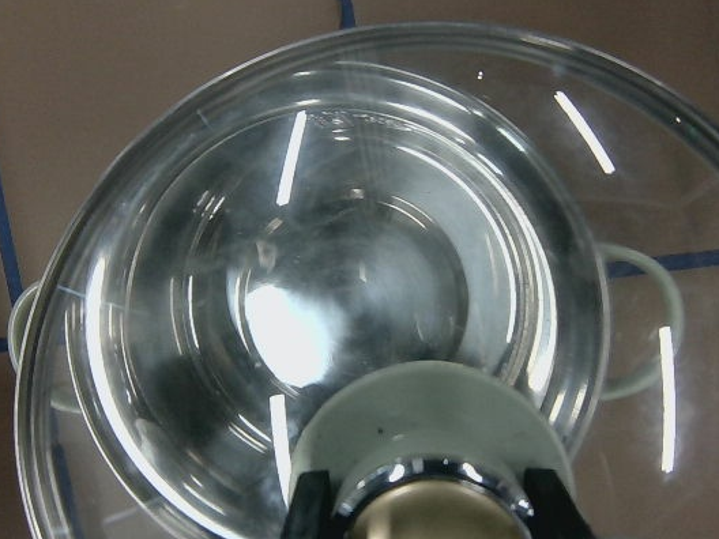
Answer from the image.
how far between the spot at pixel (x=425, y=31) and the spot at pixel (x=151, y=302)
[cm]
Answer: 12
So how far away from us is the spot at pixel (x=151, y=302) in this picture? [cm]
Answer: 21
Please report the distance between the lens and the spot at pixel (x=317, y=233). [cm]
Answer: 22
The spot at pixel (x=485, y=45) is how far from the spot at pixel (x=686, y=192)? [cm]
Answer: 25
